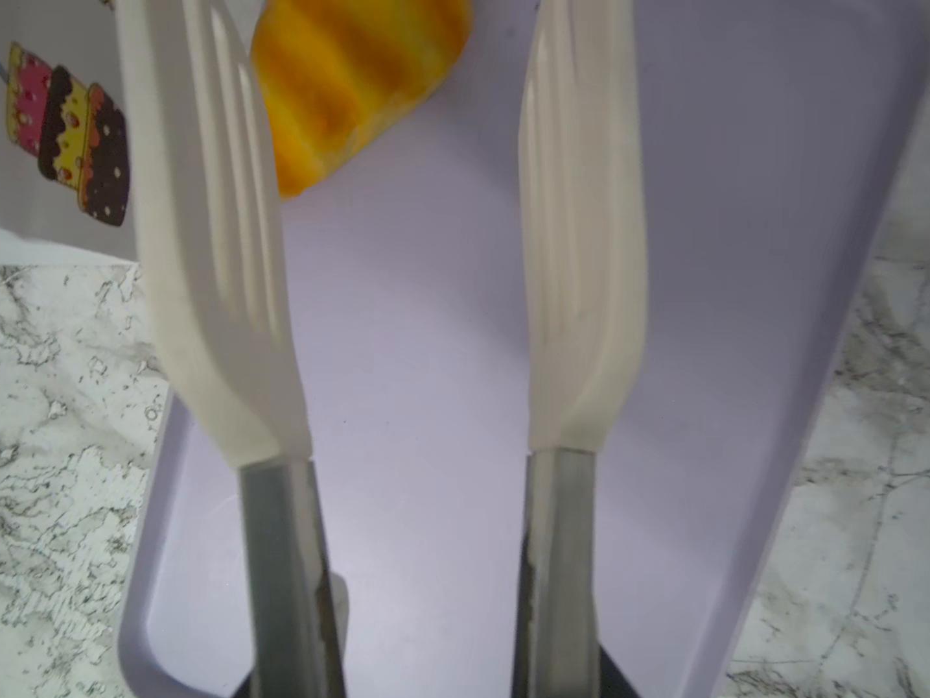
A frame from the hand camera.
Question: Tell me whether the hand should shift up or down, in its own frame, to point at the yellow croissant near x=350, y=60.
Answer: Up

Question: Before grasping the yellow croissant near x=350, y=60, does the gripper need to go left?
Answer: Yes

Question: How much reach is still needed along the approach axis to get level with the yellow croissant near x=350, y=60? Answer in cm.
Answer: 12.4 centimetres

